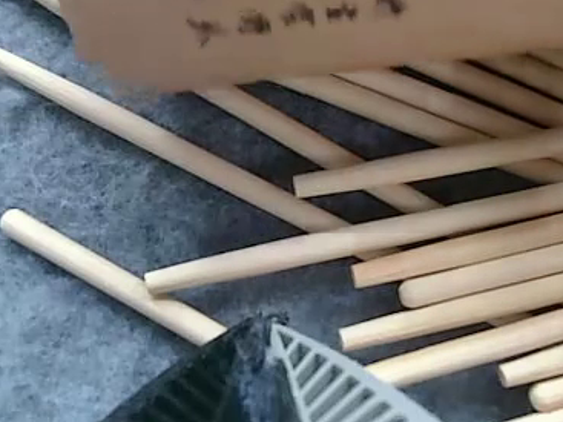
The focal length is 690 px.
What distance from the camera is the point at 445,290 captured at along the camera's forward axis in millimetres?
128

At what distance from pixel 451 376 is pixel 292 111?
63mm

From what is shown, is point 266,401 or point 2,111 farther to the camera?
point 2,111

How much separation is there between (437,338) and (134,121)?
7.5 centimetres

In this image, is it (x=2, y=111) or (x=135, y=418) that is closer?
(x=135, y=418)

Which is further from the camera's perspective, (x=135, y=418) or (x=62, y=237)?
(x=62, y=237)

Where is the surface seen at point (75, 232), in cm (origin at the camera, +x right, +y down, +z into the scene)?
(-4.1, 0.4, 14.1)

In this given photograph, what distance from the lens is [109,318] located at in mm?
138

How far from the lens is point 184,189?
0.467 ft

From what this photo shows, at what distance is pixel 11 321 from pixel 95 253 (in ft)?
0.07

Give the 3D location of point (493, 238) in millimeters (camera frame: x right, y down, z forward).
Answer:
(40, 5, 131)

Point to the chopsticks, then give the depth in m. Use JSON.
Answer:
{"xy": [551, 269], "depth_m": 0.129}

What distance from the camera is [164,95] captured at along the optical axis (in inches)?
5.80

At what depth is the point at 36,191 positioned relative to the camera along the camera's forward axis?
0.14 metres

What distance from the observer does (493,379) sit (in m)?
0.14

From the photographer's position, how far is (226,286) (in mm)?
139

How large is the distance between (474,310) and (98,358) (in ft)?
0.24

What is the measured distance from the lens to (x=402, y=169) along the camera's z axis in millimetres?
135
